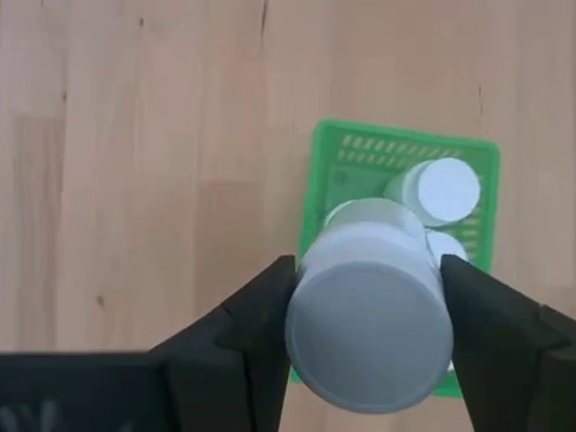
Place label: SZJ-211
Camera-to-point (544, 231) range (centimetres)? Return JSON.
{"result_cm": 28.0}

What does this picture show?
A dark gripper is holding a pale, round-ended container above a green basket with white-topped containers in it.

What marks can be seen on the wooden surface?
It has wood grain with a few small dark knots and streaks.

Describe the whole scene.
The view looks down on a light wooden surface with a green plastic basket on it. White-topped containers sit in the basket, and two black gripper fingers hold another pale container over it, close to the camera.

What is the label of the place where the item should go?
It should go to SZJ-211.

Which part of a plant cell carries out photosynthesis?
The chloroplast

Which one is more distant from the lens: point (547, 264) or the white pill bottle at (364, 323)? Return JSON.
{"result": "point (547, 264)"}

